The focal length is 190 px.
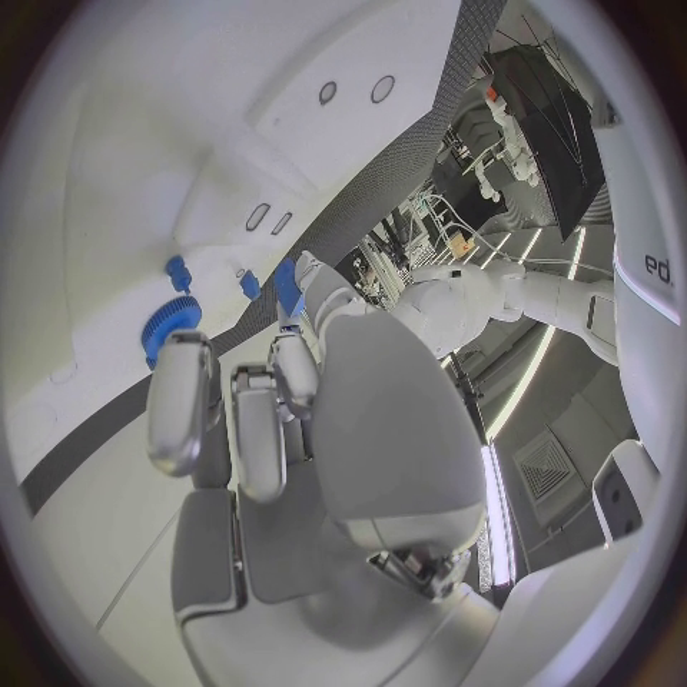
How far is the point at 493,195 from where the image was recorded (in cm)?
171.1

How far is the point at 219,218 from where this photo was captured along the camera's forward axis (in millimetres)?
101

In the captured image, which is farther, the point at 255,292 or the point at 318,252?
the point at 318,252

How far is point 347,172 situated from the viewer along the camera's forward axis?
0.563 feet

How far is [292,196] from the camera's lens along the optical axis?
14.4 centimetres

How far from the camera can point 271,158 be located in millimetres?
94

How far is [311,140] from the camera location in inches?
4.03

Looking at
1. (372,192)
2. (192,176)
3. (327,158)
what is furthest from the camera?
(372,192)

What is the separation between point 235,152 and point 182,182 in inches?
1.18

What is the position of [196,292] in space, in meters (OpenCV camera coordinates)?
(-0.127, -0.036, 0.146)

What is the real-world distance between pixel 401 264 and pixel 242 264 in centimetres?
60.8

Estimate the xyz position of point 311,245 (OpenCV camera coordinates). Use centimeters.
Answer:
(-4.1, -12.7, 29.8)

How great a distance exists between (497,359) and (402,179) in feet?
10.09

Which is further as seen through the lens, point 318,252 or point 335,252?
point 335,252

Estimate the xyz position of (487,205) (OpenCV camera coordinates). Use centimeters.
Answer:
(219.1, -159.6, 202.9)

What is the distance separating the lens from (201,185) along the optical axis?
74 mm

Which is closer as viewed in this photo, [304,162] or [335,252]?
[304,162]

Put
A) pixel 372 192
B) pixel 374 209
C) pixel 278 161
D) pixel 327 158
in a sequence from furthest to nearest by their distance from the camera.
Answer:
1. pixel 374 209
2. pixel 372 192
3. pixel 327 158
4. pixel 278 161

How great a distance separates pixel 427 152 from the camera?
274 millimetres

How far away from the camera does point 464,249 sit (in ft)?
8.31

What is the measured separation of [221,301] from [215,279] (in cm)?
4.6

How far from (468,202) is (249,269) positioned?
10.089 ft

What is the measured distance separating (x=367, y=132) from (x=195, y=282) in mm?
180
